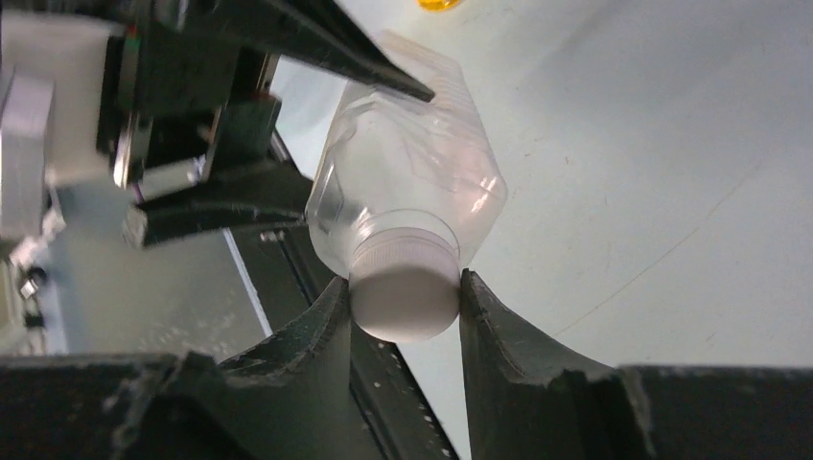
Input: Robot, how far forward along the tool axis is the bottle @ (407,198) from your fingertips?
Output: 2.9 centimeters
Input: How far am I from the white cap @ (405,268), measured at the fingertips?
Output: 2.0 centimeters
